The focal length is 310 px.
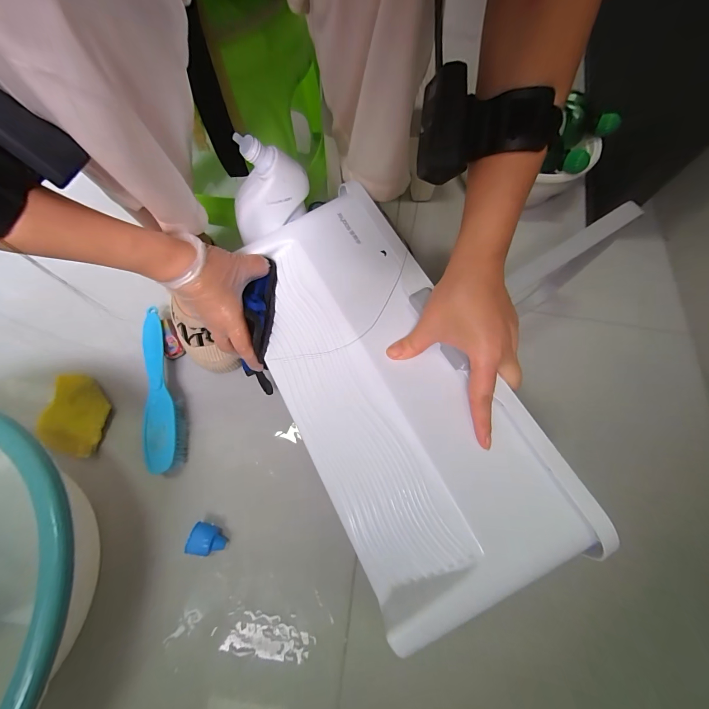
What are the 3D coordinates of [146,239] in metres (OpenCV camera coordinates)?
(-0.167, -0.092, 0.248)

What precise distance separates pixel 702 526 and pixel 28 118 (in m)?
0.837

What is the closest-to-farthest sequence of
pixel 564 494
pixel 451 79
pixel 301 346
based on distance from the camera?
pixel 451 79, pixel 564 494, pixel 301 346

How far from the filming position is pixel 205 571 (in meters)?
0.364

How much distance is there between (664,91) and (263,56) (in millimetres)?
551

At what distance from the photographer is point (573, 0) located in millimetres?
187

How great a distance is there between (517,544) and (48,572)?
37.1 cm

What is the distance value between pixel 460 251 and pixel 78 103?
0.263 m

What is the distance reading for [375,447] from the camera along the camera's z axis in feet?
0.933

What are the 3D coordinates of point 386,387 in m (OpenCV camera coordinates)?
(0.029, 0.031, 0.286)

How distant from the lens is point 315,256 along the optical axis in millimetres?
335

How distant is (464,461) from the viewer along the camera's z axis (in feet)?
0.870

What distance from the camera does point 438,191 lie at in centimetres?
59.6

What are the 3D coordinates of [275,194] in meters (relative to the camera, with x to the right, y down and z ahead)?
(-0.085, -0.171, 0.331)

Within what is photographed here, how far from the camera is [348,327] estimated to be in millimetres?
306

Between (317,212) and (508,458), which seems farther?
(317,212)

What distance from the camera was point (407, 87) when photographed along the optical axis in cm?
25.3

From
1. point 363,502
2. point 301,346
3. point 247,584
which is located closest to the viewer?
point 363,502

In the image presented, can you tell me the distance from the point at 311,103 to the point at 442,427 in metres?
0.633

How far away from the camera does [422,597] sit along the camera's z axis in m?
0.252

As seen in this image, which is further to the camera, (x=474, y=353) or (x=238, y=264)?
(x=238, y=264)

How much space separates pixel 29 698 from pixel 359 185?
51.7cm

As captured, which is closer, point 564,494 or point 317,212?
point 564,494
